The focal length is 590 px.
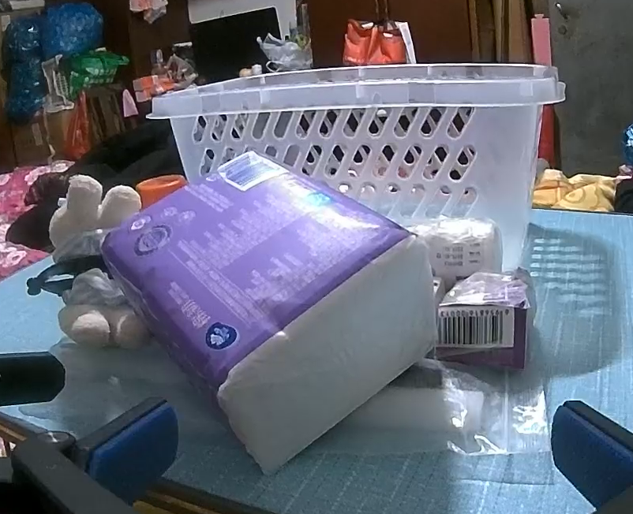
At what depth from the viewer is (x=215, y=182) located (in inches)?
10.82

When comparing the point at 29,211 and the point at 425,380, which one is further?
the point at 29,211

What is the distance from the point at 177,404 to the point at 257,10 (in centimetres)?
339.9

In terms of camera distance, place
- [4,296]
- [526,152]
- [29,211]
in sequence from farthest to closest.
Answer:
[29,211] → [4,296] → [526,152]

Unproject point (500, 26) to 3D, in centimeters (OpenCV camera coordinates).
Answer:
(86.7, -112.0, 259.4)

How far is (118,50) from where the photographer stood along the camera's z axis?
3.277 meters

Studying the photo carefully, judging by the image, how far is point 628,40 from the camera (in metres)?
2.356

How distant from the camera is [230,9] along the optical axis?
3384mm

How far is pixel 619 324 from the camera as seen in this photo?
30.0cm

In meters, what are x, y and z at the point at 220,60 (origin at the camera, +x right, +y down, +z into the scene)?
(-0.566, -1.134, 3.254)

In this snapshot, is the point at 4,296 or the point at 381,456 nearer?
the point at 381,456

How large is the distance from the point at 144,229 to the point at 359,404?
0.122 metres

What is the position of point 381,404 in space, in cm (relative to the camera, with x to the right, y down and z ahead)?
(2.7, 6.4, 24.7)

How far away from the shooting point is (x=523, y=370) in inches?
10.60

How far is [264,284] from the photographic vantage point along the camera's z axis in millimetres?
209

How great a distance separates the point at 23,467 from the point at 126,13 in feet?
11.770

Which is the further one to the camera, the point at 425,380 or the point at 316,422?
the point at 425,380

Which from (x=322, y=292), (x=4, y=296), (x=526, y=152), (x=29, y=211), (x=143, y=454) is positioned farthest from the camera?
(x=29, y=211)

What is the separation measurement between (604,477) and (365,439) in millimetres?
150

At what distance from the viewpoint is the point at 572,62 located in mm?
2511

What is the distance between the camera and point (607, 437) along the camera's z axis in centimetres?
9.6

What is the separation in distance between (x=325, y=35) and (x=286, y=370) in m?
2.741

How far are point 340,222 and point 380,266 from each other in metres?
0.027
